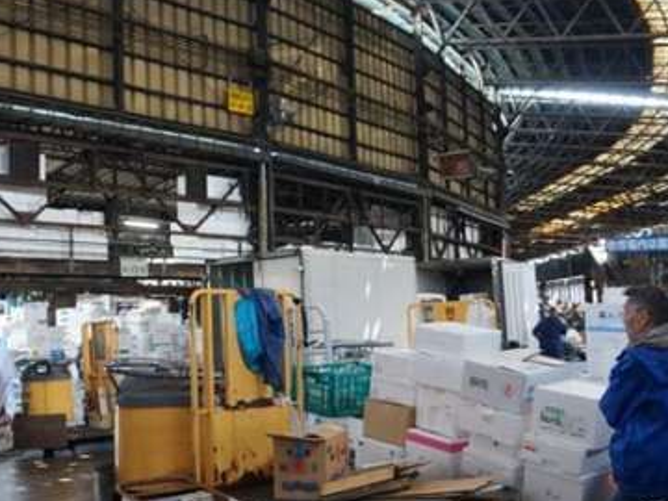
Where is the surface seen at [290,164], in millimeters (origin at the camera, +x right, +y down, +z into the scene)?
(-973, -1867, 19698)

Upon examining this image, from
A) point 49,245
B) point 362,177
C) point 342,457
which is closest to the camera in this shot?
point 342,457

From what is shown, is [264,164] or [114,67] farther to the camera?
[264,164]

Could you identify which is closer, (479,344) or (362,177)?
(479,344)

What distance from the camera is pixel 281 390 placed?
7267 mm

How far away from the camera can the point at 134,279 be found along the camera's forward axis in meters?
16.3

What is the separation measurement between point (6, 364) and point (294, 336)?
9.66 feet

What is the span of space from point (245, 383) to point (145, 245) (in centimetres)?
999

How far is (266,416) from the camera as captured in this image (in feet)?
23.2

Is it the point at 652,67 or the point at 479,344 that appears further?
the point at 652,67

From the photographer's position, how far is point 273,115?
62.5 feet

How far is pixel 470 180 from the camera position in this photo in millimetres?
28868

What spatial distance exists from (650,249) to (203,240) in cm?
2804

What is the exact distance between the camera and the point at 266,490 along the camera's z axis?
6523mm

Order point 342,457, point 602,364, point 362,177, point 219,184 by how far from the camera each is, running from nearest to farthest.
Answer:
point 342,457 → point 602,364 → point 219,184 → point 362,177

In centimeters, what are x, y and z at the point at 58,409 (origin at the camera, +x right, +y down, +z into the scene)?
(-408, 236, 1308)

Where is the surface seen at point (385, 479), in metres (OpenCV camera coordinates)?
(0.30, 1.45, 5.87)

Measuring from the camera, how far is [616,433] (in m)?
4.68

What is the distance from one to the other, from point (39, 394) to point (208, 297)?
711 centimetres

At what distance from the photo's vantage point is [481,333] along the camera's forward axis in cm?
670

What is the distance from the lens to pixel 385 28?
23.9 metres

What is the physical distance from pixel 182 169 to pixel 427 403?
11.9m

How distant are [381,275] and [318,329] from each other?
2.77m
